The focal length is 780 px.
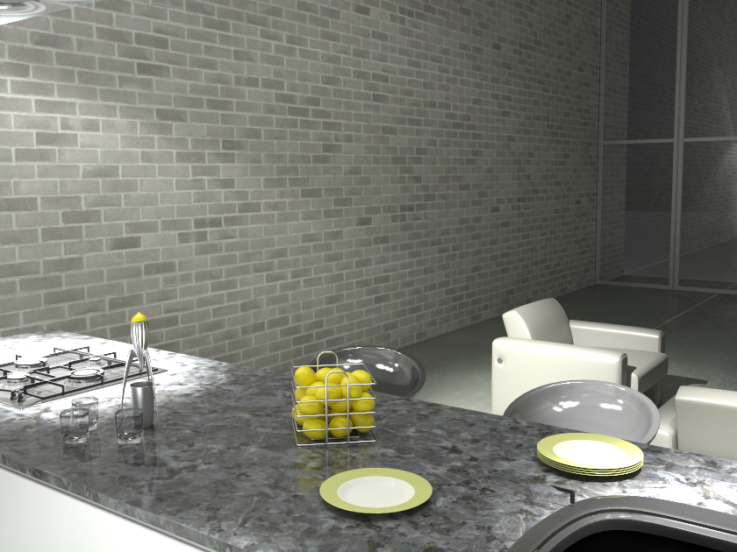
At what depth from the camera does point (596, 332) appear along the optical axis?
214 inches

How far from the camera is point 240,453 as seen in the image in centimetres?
175

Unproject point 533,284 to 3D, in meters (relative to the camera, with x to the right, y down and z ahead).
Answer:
(2.00, 0.10, 9.50)

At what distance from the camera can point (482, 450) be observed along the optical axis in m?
1.76

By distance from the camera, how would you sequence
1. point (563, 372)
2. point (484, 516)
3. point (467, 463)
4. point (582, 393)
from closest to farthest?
point (484, 516), point (467, 463), point (582, 393), point (563, 372)

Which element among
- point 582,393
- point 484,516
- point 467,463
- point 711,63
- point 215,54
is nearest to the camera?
point 484,516

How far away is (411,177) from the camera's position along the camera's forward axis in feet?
23.5

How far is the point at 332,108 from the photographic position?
616cm

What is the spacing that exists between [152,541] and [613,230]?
10.4 meters

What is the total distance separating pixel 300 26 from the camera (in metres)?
5.79

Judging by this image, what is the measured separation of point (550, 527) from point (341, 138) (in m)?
5.18

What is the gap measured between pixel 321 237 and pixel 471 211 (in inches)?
97.3

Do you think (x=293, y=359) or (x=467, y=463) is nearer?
(x=467, y=463)

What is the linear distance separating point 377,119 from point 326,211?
1042 millimetres

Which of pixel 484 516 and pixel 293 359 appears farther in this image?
pixel 293 359

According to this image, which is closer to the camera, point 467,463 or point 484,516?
point 484,516

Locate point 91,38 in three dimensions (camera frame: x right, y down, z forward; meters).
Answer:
(-1.57, -1.35, 4.37)

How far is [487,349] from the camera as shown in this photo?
23.5 ft

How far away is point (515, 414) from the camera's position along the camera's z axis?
2.45 m

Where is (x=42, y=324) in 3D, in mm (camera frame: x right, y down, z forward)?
(-1794, 268, 4254)

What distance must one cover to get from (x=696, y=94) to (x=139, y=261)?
817cm

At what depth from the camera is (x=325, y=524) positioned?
4.57 feet

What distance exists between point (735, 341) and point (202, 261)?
5140mm
